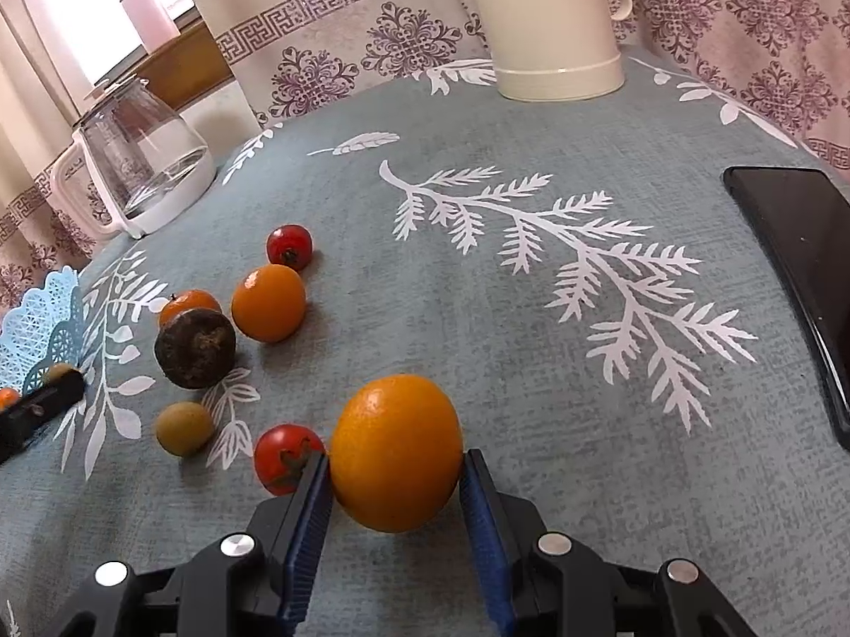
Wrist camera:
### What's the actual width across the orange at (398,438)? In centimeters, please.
3.5 cm

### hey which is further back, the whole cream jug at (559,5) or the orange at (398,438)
the whole cream jug

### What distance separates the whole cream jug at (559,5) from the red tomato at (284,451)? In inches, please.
14.5 in

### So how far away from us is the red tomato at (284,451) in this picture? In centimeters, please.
14.3 cm

